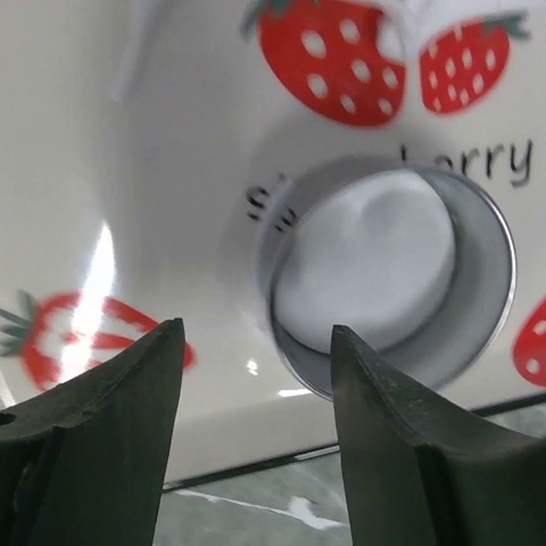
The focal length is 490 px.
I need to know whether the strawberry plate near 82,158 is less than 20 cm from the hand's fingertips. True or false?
True
